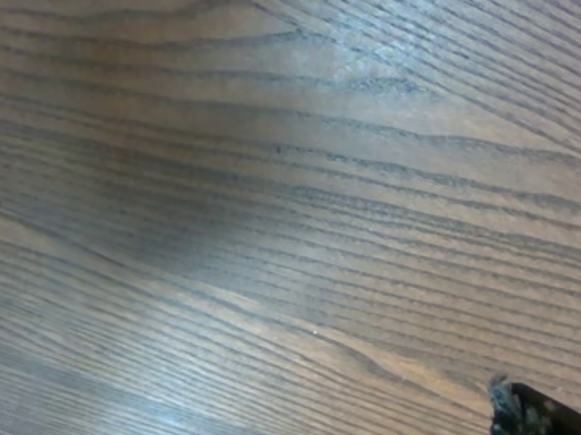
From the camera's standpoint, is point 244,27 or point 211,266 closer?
point 244,27

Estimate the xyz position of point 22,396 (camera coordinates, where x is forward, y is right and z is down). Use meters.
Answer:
(0.250, -0.137, 0.092)

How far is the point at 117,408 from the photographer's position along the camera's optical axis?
10.14 inches

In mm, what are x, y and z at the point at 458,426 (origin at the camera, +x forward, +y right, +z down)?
(282, 89, 112)

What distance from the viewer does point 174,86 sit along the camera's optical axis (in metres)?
0.208

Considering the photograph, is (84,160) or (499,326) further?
(499,326)

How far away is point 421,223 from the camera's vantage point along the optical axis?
239 millimetres

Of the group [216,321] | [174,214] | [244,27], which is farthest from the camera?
[216,321]

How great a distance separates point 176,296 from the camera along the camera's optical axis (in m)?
0.239

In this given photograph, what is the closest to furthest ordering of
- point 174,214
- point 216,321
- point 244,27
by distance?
1. point 244,27
2. point 174,214
3. point 216,321

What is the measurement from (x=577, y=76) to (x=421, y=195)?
0.258 feet

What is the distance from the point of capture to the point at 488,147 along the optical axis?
0.230 m

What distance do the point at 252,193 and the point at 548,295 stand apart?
15.3 centimetres

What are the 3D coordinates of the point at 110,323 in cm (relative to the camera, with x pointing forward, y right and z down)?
(24.1, -8.7, 5.1)

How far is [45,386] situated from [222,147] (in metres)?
0.153

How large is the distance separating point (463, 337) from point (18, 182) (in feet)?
0.729

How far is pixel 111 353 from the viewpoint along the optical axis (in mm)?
246

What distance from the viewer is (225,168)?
0.221m

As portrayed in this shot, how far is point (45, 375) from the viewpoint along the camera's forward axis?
0.811 feet

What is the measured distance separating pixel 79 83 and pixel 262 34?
76mm

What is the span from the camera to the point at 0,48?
0.641 ft

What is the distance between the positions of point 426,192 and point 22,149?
0.577 feet

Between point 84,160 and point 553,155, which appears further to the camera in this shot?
point 553,155
